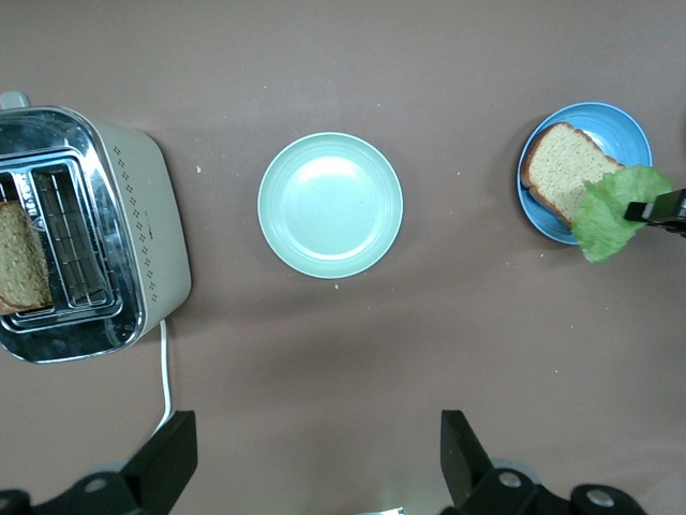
which one closer to camera, the spot at (629, 319) or the spot at (138, 155)? Tell me briefly.
Answer:
Going with the spot at (138, 155).
Estimate, in the real 3D scene, the distance from the spot at (423, 447) to the spot at (35, 347). Use centimetres. Answer in a sentence.
Answer:
They're about 54.9 cm apart.
Estimate how far from the lens the spot at (354, 487) is. Use centimetres. Tell me briefly.
Answer:
Around 67.2 cm.
Tell me which of the spot at (423, 447) and the spot at (35, 347) sits nearer to the lens. Tell me briefly.
Answer:
the spot at (35, 347)
Range to the spot at (342, 106) (centimetres)? Tell me briefly.
Answer:
Somewhere near 57.0 cm.
Distance, the spot at (342, 106) to the spot at (629, 319) (centimetres)? Tell me briefly.
Answer:
Somewhere around 55.1 cm.
Please tell me the depth of the spot at (629, 364) as seen from the camera. Use centimetres. Tell me briefly.
Answer:
Close to 66.3 cm.
